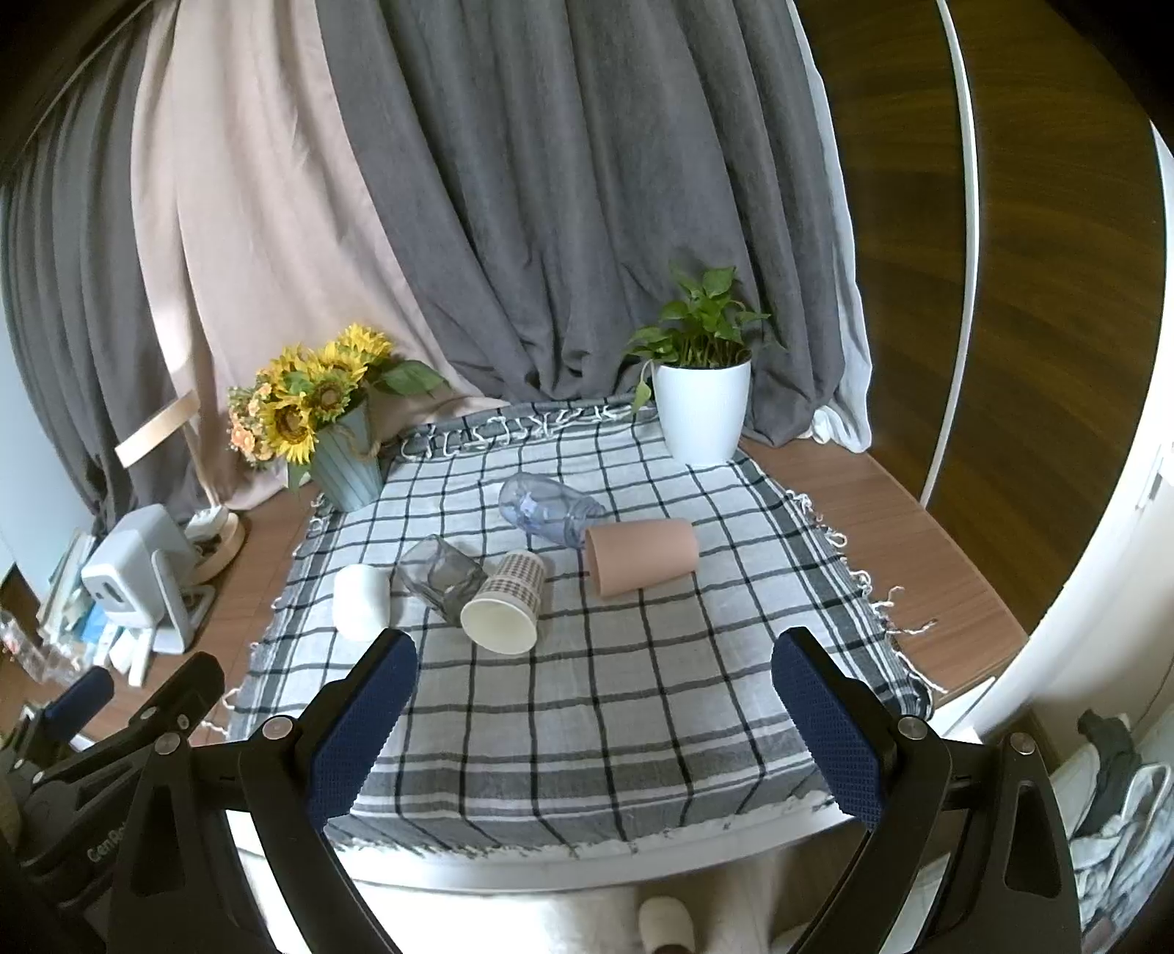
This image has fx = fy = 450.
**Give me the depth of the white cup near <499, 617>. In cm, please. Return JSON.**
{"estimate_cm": 39.2}

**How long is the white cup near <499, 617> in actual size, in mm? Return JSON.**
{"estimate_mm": 100}

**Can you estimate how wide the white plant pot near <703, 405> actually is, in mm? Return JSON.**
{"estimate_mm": 119}

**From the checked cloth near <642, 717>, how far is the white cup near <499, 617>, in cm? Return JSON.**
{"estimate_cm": 15.4}

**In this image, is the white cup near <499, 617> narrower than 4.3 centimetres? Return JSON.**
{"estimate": false}

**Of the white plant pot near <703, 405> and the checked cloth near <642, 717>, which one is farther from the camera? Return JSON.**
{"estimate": "white plant pot"}

